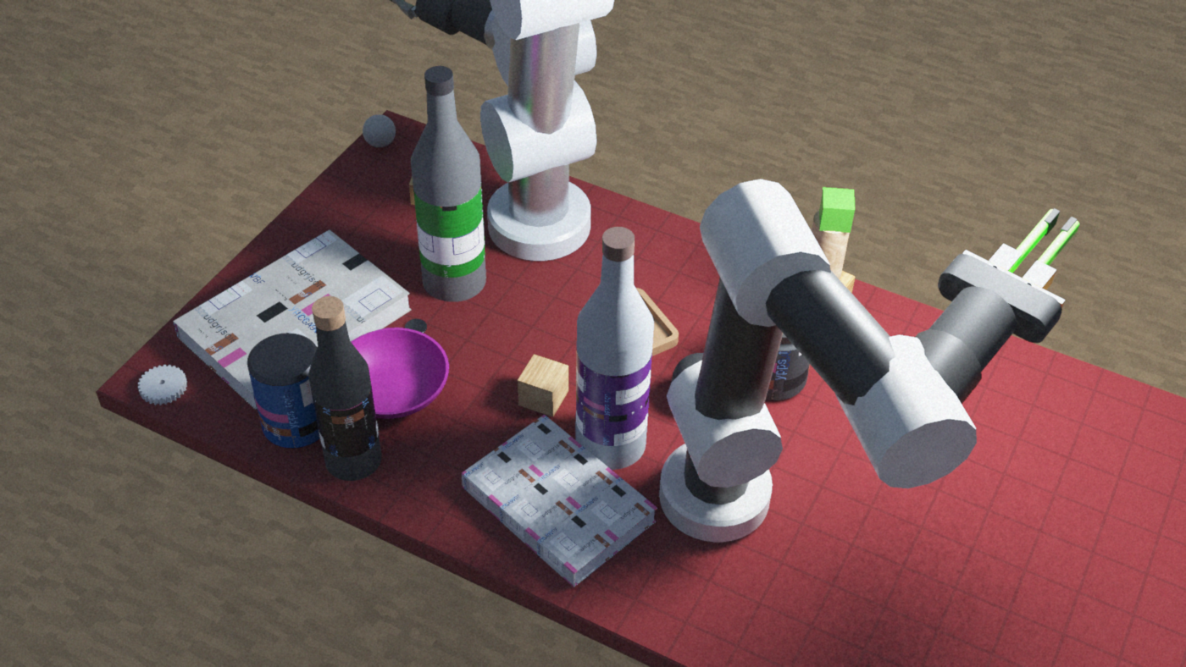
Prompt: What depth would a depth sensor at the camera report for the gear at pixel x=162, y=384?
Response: 1.59m

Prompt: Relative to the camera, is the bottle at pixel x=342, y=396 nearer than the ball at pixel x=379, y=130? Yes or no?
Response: yes

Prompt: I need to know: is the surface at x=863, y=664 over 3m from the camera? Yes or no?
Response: no

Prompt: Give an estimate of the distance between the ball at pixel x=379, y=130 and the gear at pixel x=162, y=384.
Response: 0.46m

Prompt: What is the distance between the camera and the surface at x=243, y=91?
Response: 3.38m

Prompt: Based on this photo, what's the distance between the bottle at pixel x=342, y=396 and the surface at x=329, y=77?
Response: 2.15m

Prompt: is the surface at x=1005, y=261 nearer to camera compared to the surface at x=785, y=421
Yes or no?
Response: yes

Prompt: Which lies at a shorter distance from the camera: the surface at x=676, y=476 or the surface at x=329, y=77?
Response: the surface at x=676, y=476

